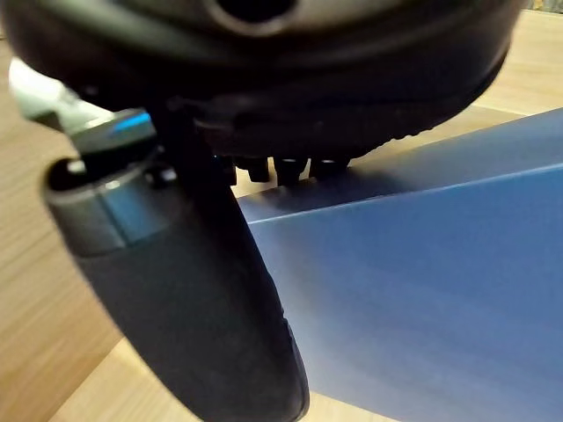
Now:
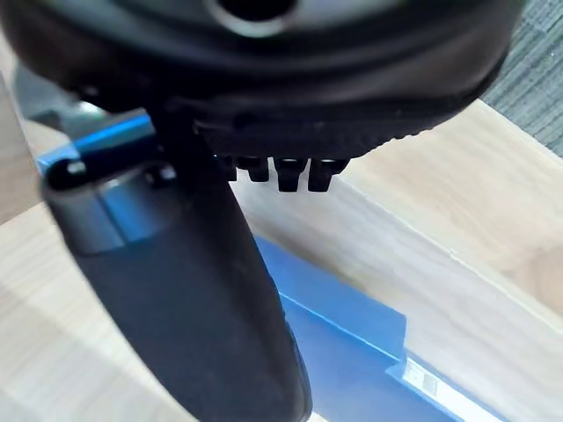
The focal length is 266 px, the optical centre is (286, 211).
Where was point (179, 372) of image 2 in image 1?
on the gripper
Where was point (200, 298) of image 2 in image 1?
on the gripper
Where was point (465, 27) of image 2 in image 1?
on the gripper
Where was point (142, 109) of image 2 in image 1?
on the gripper
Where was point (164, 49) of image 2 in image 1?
on the gripper
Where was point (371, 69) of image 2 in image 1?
on the gripper
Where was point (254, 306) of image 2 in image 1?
on the gripper
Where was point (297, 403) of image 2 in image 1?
on the gripper
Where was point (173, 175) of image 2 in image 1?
on the gripper
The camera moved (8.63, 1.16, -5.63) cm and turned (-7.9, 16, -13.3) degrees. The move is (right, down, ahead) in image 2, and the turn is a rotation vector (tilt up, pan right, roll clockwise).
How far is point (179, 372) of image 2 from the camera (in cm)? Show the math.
In image 1: it moves with the camera, so can't triangulate
Depth by eye ~ 6.5 cm
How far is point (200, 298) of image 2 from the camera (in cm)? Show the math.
In image 1: it moves with the camera, so can't triangulate
Depth by eye ~ 5.6 cm
